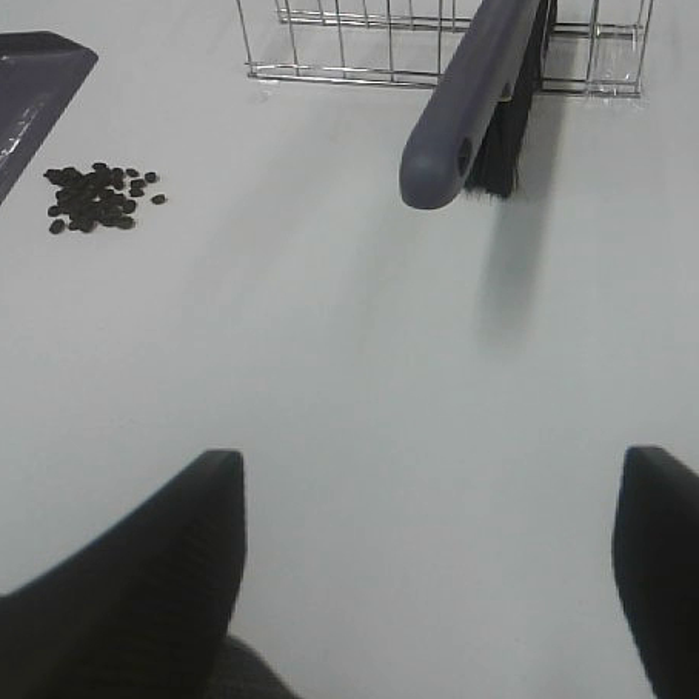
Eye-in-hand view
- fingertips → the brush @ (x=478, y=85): 11 inches
